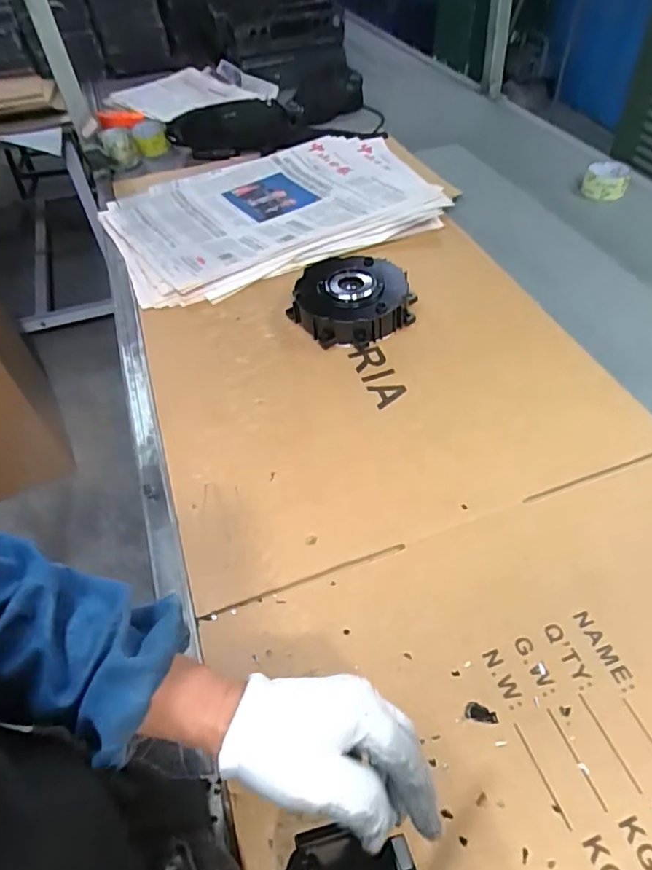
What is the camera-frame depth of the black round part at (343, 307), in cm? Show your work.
Opposite edges: (286, 314), (414, 314)
Actual size parallel to the image plane ≈ 19.6 cm
Size in the image = 414 - 286 = 128 px
Focal length ≈ 540 px
Distance from the camera = focal length × actual size / size in the image = 540 × 19.6 / 128 = 82.7 cm
